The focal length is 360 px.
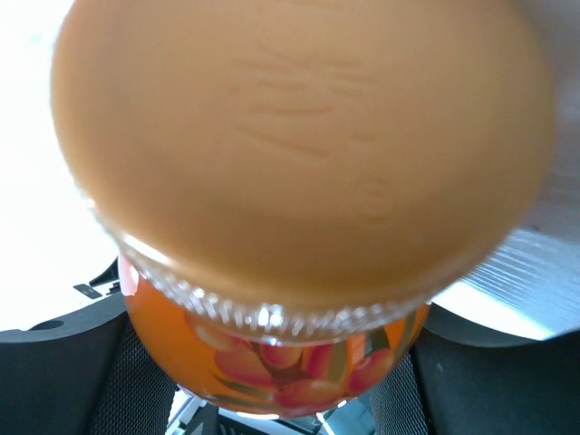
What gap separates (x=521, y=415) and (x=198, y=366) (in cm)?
3.2

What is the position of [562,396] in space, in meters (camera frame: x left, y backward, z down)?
(-0.023, -0.030, 0.015)

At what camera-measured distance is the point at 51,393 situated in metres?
0.032

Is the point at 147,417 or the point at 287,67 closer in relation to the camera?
the point at 287,67

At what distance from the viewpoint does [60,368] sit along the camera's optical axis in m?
0.034

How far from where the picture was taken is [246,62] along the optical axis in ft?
0.093

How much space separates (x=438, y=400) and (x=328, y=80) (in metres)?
0.029

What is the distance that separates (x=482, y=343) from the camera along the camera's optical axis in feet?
0.112

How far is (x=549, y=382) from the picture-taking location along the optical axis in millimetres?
31

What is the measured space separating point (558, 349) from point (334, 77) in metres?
0.032

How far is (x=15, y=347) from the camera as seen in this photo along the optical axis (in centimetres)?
3.3

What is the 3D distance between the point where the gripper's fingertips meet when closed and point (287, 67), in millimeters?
124

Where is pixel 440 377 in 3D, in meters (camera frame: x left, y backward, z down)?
(-0.013, -0.031, 0.014)

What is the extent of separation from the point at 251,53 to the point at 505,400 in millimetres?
36

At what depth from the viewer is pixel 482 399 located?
0.030 meters

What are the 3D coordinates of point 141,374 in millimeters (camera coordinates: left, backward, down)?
(21, -50, 21)

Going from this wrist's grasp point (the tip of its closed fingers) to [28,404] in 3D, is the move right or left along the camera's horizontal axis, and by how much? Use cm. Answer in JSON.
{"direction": "left", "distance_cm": 1.6}

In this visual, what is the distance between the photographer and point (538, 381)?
31mm

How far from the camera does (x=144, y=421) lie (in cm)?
5.2

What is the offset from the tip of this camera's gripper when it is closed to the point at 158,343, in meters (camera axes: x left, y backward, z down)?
(0.009, 0.108, -0.002)

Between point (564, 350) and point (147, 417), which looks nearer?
point (564, 350)
